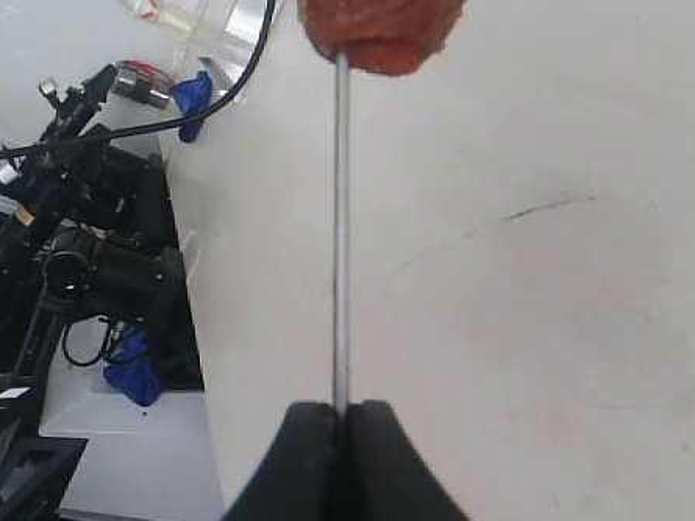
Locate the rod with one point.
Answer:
(339, 245)

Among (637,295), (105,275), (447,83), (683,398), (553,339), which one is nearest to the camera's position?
(683,398)

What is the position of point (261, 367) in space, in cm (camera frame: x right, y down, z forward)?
(-7.8, 9.7, 69.5)

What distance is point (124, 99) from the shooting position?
7.573 ft

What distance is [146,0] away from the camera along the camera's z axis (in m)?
2.257

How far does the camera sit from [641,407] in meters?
0.301

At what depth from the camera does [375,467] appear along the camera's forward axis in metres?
0.094

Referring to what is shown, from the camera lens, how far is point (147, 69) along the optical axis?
7.700 ft

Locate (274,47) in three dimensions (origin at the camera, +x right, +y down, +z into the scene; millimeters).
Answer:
(-105, -305, 1095)

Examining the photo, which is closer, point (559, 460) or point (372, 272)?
point (559, 460)

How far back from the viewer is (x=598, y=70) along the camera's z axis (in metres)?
0.393

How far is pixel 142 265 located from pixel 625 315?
939 mm

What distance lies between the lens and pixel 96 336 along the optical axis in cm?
129.0

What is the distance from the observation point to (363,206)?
0.607 m

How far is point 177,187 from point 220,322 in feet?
2.121

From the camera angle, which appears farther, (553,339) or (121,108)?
(121,108)

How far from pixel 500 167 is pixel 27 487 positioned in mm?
1254

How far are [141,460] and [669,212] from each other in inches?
47.23
